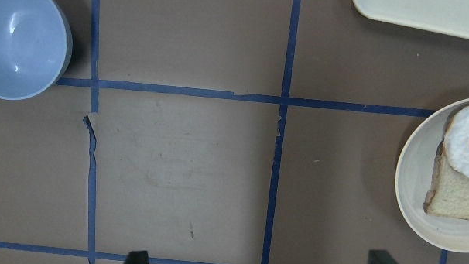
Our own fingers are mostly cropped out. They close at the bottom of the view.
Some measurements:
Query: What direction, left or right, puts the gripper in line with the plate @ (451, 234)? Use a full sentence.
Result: Relative to my fingers, the plate @ (451, 234) is on my right.
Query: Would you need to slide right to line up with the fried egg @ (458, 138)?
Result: yep
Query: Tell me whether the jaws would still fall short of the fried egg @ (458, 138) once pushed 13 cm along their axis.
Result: yep
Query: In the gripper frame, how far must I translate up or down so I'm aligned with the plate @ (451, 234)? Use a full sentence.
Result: The TCP, moving up or down in the gripper's frame to center on the plate @ (451, 234), needs to go 11.1 cm down.
